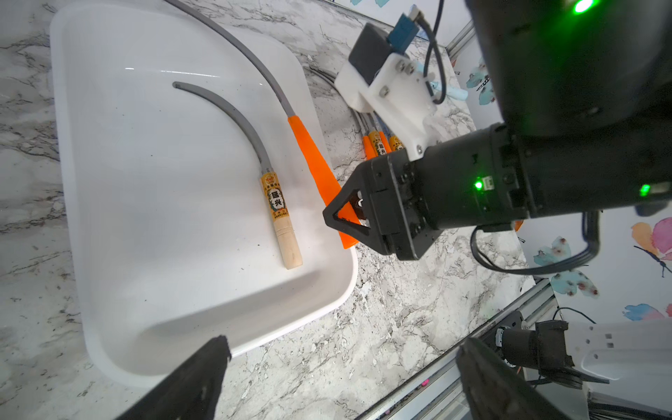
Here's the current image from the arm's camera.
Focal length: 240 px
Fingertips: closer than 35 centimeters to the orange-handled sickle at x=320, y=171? Yes
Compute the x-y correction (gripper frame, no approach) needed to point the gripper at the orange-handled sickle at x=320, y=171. Left 1.6 centimeters / up 2.0 centimeters
